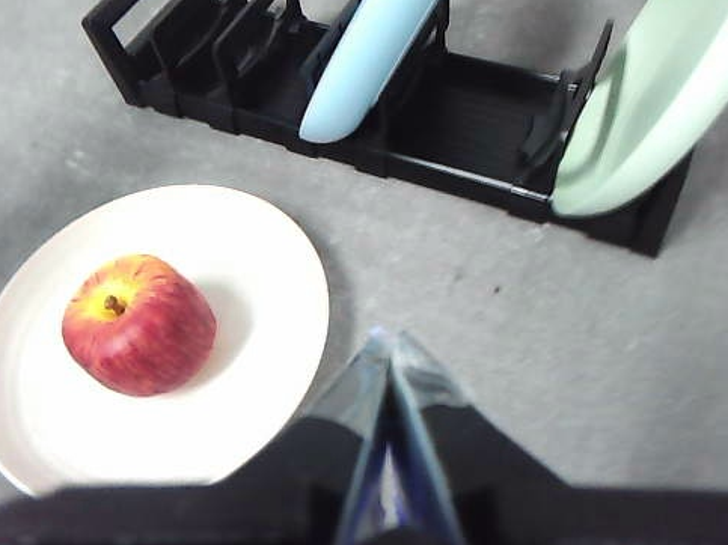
Is the apple's width bigger than 30mm?
Yes.
Depth of the apple from the viewer in millimeters? Roughly is fine. Just the number.
335
